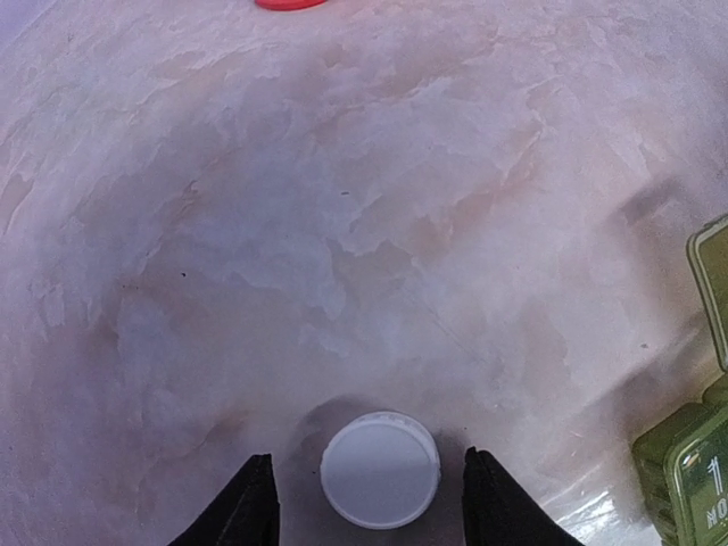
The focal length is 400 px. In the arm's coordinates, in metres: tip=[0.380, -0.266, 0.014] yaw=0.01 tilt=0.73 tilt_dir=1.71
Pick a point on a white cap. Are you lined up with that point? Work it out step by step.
White cap: at (380, 465)
Going straight down, the gripper lands at: (370, 472)
Error right in the picture ≈ 0.003 m
Error up in the picture ≈ 0.003 m
Picture right, in the arm's axes = (cos(yaw), sin(yaw)) = (cos(0.01), sin(0.01)) = (1.000, 0.010)
Picture up, in the arm's axes = (-sin(yaw), cos(yaw)) = (-0.010, 1.000)
Move = error right × picture right + error up × picture up = 0.003 × (1.000, 0.010) + 0.003 × (-0.010, 1.000) = (0.003, 0.003) m
Target = tip + move = (0.380, -0.266) + (0.003, 0.003) = (0.383, -0.263) m
Distance to move = √(0.003² + 0.003²) = 0.004 m
Lined up (within 0.02 m)? 0.004 < 0.02, so yes
